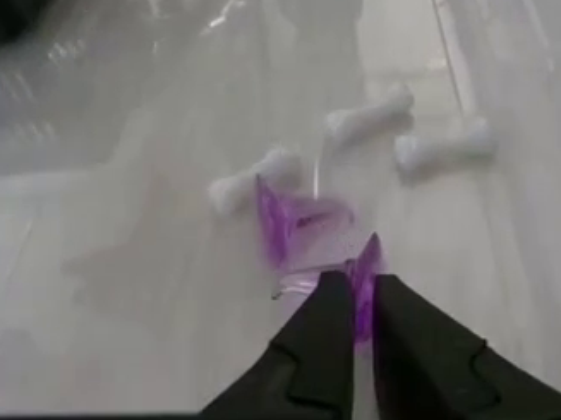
What is the depth value of the purple trinket located at (359, 300)?
Answer:
91 mm
Given 80 mm, is the spot at (469, 12) nearer the camera than that? Reply YES or NO.
Answer:
NO
What's the depth to the spot at (323, 304)?
Answer:
89 mm
Tell me the distance from the camera to the spot at (217, 230).
Answer:
139 mm
How much is the distance from the purple trinket located at (359, 300) to the spot at (172, 318)?
Answer:
51 mm
Estimate the distance that separates the spot at (469, 12) and the spot at (217, 230).
Answer:
109 mm
From the spot at (323, 304), how far is the spot at (289, 292)?
Answer:
35 mm
